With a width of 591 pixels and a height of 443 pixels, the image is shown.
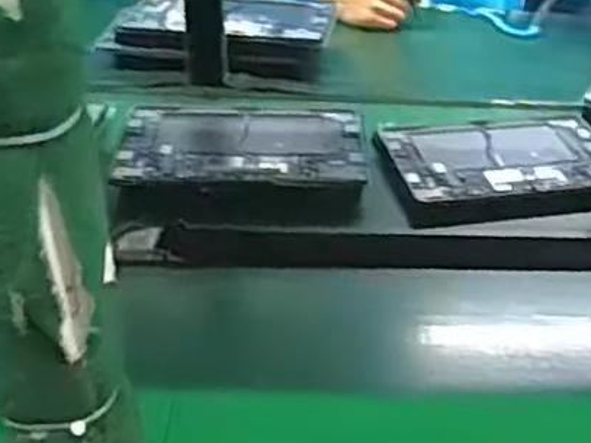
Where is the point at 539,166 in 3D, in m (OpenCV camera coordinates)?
(0.263, -0.060, 0.902)

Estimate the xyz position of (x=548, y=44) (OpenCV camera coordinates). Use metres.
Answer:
(0.385, -0.271, 1.279)

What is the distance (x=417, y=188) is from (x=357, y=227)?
0.256 feet

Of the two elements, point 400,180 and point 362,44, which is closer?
point 400,180

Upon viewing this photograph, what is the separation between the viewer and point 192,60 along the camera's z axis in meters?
1.049

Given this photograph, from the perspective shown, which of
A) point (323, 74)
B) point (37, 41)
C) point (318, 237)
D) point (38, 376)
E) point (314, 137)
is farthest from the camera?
point (323, 74)

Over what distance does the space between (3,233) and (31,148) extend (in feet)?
0.120

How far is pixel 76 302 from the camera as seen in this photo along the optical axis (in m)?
0.371

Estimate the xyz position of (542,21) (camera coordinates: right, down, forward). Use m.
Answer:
(0.393, -0.320, 1.339)

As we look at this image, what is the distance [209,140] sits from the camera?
93.9 centimetres

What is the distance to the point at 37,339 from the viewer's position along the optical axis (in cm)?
38.2

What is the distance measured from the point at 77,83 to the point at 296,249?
50.9 cm

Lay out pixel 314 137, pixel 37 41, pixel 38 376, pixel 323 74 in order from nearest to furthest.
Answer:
pixel 37 41
pixel 38 376
pixel 314 137
pixel 323 74

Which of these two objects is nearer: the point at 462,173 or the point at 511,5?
the point at 462,173

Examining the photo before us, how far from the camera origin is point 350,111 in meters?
1.003

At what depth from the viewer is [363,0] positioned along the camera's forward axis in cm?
125.6

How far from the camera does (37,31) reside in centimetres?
31.2

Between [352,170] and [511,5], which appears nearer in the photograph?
[352,170]

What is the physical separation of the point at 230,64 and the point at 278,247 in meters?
0.334

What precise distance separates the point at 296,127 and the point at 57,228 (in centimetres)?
62.5

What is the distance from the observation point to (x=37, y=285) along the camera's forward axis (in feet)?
1.147

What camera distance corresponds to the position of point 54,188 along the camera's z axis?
1.133 ft

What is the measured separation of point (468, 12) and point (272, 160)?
635 mm
